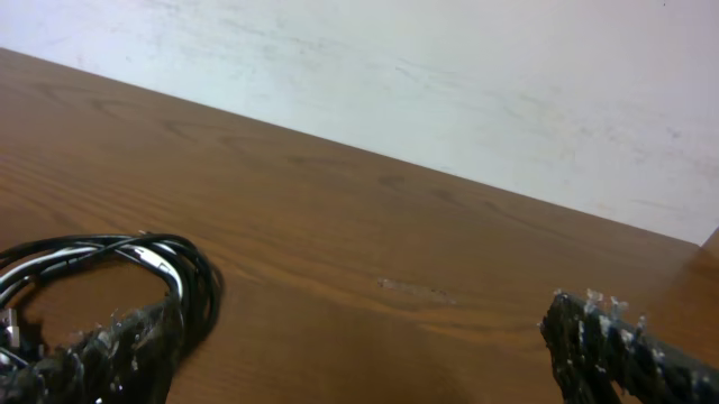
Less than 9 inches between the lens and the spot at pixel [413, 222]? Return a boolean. False
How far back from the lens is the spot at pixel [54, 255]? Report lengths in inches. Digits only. 10.4
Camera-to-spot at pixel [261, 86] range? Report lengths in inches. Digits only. 23.4
